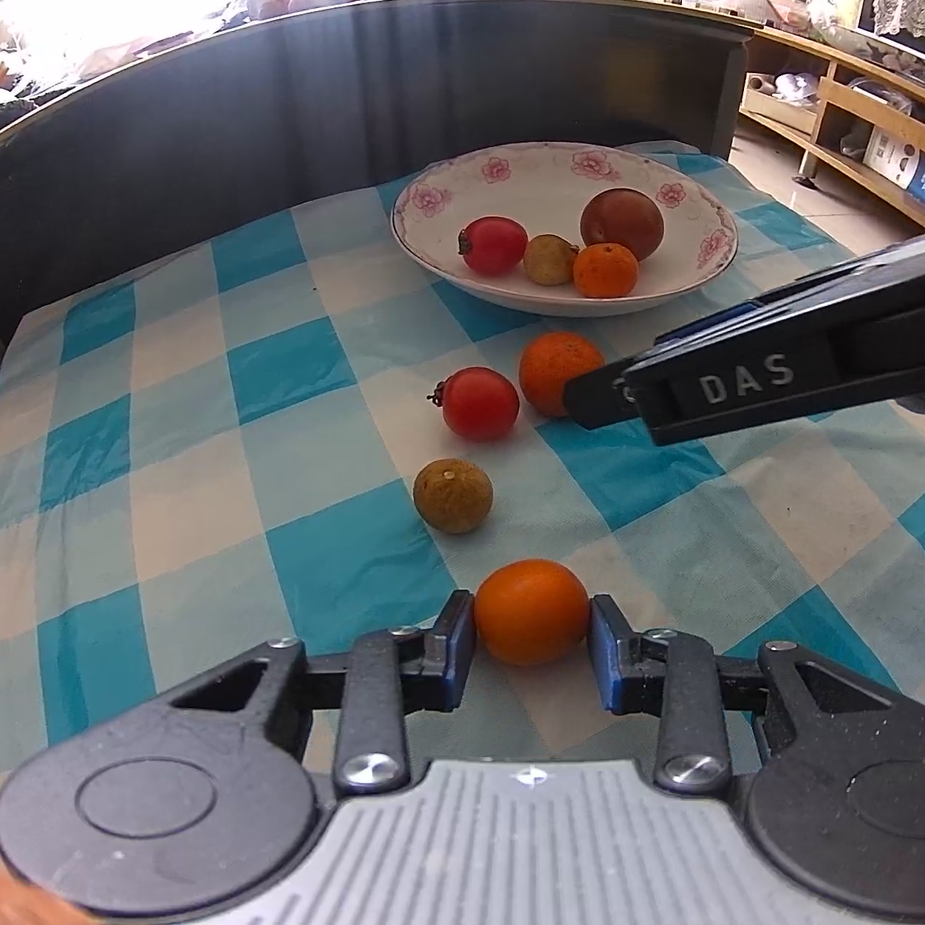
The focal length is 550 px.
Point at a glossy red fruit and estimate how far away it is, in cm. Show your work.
Location: (482, 400)
Edges: (457, 371), (503, 439)
Size in pixels = √((503 - 457)² + (439 - 371)²) = 82 px
True size ≈ 3.1 cm
Depth = focal length · true size / size in pixels = 550 · 3.1 / 82 = 20.8 cm
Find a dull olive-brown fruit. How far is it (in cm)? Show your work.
Location: (453, 495)
Edges: (412, 497), (493, 497)
Size in pixels = 493 - 412 = 81 px
True size ≈ 2.7 cm
Depth = focal length · true size / size in pixels = 550 · 2.7 / 81 = 18.3 cm
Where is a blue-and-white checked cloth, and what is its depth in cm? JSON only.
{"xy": [179, 437], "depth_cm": 20.8}
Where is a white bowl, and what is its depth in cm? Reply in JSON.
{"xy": [453, 186], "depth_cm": 30.0}
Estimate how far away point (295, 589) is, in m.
0.173
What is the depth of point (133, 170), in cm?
23.0
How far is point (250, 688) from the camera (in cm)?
8.4
